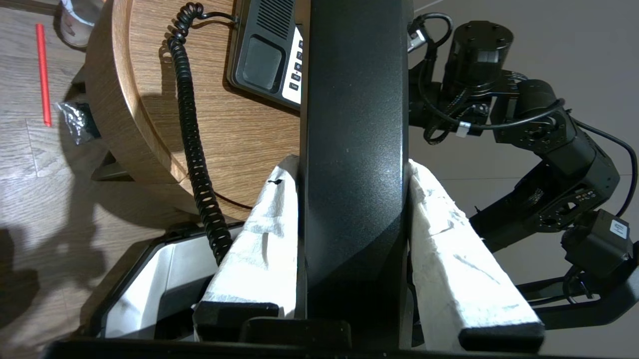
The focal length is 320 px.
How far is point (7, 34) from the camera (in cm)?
71.2
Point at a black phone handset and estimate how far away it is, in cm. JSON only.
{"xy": [355, 149], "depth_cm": 9.4}
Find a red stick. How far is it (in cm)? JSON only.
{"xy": [44, 76], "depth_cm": 74.6}
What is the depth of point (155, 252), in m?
0.645
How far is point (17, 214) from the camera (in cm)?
70.5
